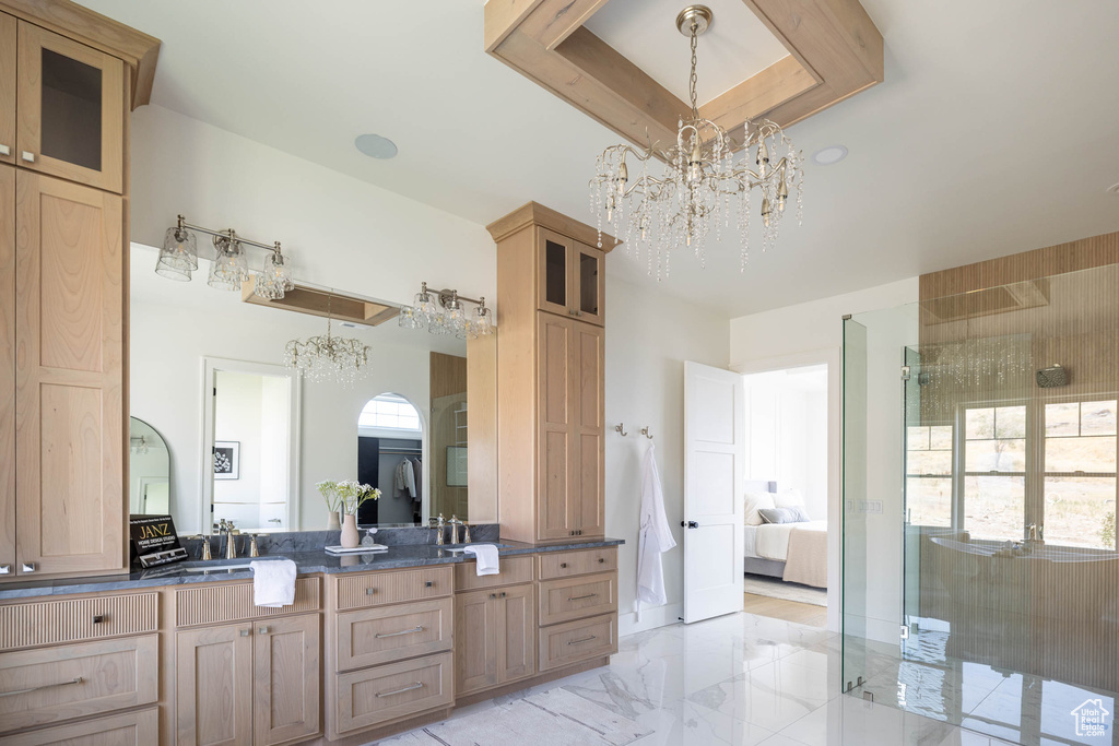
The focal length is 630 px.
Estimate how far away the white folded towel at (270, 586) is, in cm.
255.5
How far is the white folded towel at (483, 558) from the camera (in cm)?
326.4
